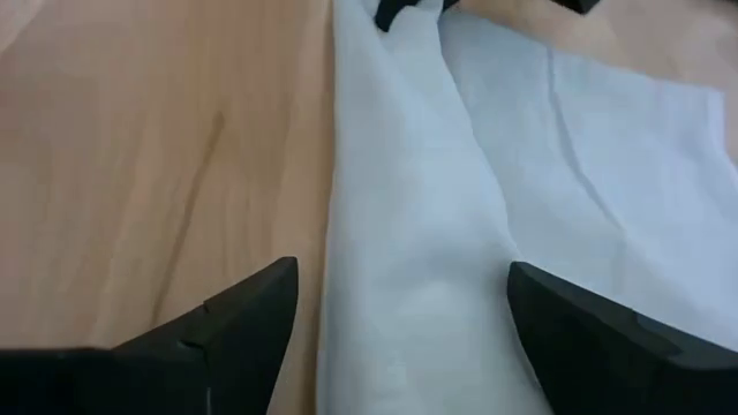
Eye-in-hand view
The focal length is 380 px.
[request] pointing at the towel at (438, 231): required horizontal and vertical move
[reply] right: 10 millimeters, then up: 8 millimeters
